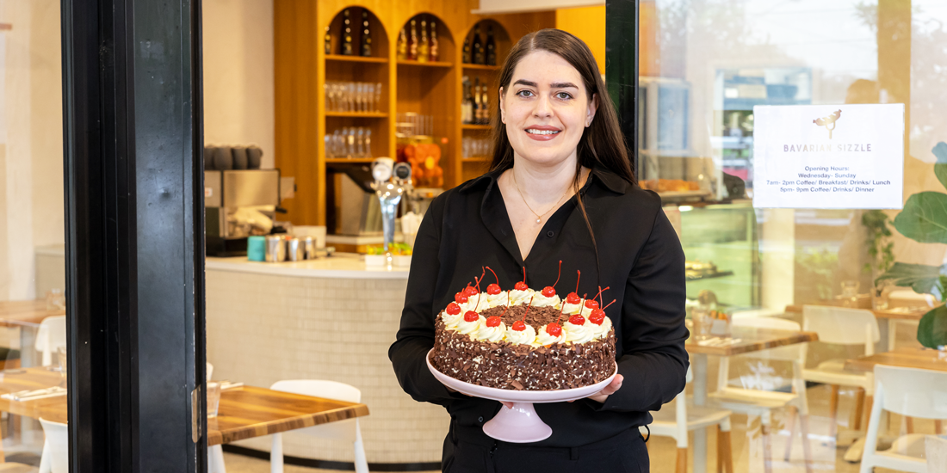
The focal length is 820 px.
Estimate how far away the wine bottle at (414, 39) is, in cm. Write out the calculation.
Endpoints: (414, 19), (413, 60)
Actual span: about 34.8 cm
Apparent span = sqrt((414 - 413)^2 + (60 - 19)^2) = 41 px
Distance = focal length * actual span / apparent span = 820 * 34.8 / 41 = 696.0 cm
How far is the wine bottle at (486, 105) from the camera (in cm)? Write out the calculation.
Endpoints: (485, 83), (485, 123)
Actual span: about 37.0 cm
Apparent span = 123 - 83 = 40 px
Distance = focal length * actual span / apparent span = 820 * 37.0 / 40 = 758.5 cm
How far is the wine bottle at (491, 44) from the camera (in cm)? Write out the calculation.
Endpoints: (491, 25), (490, 65)
Actual span: about 36.9 cm
Apparent span = sqrt((491 - 490)^2 + (65 - 25)^2) = 40 px
Distance = focal length * actual span / apparent span = 820 * 36.9 / 40 = 756.5 cm
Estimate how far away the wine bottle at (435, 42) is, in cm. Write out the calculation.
Endpoints: (434, 18), (434, 61)
Actual span: about 37.1 cm
Apparent span = 61 - 18 = 43 px
Distance = focal length * actual span / apparent span = 820 * 37.1 / 43 = 707.5 cm
